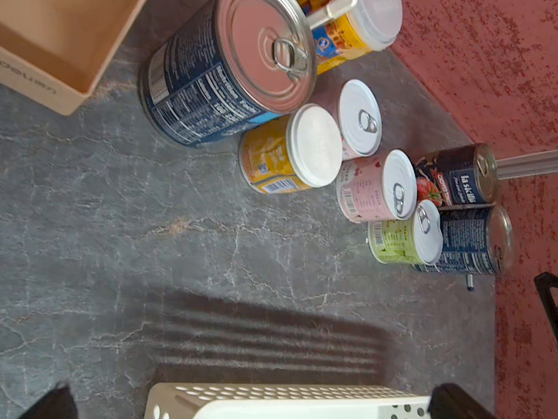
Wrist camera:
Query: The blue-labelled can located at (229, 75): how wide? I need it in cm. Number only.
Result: 7.9
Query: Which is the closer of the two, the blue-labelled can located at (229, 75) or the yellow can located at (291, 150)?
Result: blue-labelled can
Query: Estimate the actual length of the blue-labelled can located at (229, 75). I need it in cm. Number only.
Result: 13.0
